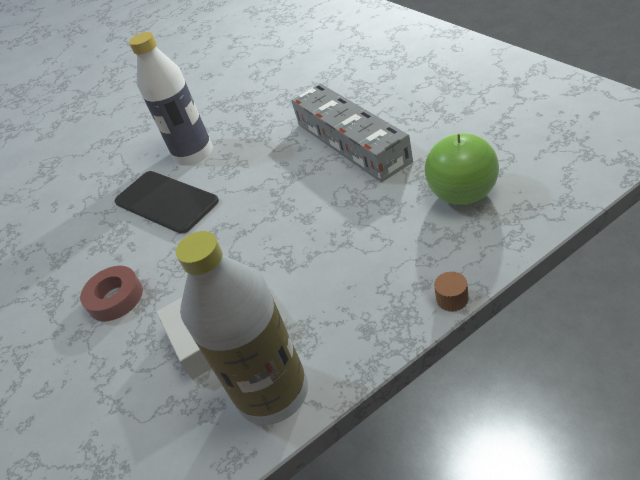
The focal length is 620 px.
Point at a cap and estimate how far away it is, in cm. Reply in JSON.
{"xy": [451, 291], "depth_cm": 56.2}
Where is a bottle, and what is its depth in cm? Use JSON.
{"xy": [240, 332], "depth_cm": 44.6}
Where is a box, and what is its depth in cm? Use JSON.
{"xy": [353, 132], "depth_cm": 73.6}
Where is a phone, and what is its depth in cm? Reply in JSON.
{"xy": [167, 201], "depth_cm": 78.0}
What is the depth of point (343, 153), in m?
0.77
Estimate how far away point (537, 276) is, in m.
0.60
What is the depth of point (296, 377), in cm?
52.2
